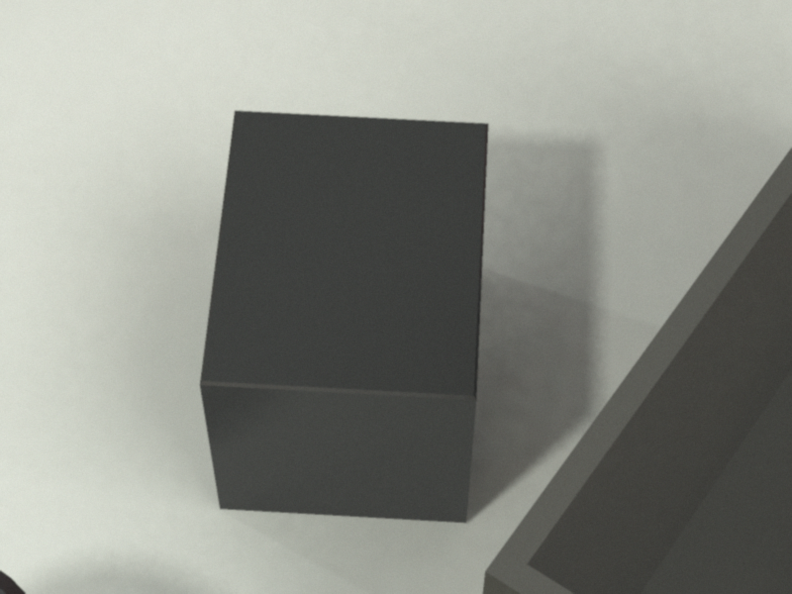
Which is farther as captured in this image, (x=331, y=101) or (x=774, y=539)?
(x=331, y=101)

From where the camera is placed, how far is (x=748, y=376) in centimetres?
53.2

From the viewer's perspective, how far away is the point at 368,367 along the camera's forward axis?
1.712 feet

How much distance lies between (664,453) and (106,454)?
19.3 cm

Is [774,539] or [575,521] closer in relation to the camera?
[575,521]

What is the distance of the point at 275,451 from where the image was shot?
0.550 meters

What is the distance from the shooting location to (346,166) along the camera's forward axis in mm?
555

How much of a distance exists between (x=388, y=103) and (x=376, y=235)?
5.05 inches

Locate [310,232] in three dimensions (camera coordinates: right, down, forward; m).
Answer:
(-0.023, -0.018, 0.544)

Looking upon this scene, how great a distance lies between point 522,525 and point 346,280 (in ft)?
0.503

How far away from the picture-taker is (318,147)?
1.833ft

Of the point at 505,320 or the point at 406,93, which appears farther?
the point at 406,93

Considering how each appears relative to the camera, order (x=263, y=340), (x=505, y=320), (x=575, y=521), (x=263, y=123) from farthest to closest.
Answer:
1. (x=505, y=320)
2. (x=263, y=123)
3. (x=263, y=340)
4. (x=575, y=521)

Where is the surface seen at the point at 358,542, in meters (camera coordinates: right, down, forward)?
(-0.011, 0.071, 0.579)

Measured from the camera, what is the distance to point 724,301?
43.5 centimetres

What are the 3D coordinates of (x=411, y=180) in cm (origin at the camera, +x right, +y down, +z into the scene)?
(0.4, -3.2, 55.3)

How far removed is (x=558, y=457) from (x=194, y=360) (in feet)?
0.378

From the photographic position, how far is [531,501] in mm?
586

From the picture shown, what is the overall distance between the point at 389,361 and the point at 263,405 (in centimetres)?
3.6

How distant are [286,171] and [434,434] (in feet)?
0.278

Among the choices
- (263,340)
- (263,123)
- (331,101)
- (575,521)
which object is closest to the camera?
(575,521)

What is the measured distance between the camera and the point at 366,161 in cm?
55.6

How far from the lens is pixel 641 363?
16.35 inches
